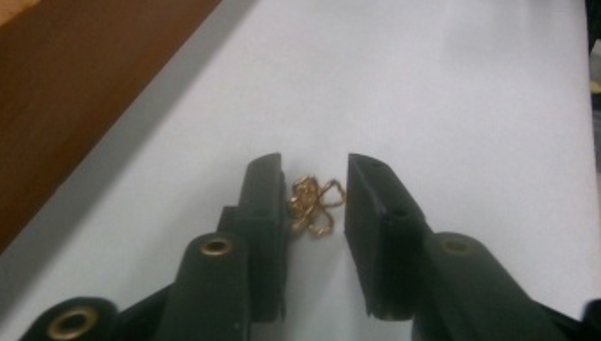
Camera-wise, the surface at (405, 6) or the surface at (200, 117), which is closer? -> surface at (200, 117)
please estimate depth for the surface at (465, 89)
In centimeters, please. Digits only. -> 16.3
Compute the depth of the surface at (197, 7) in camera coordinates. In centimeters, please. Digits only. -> 14.3
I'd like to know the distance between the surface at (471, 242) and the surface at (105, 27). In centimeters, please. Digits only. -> 10.0
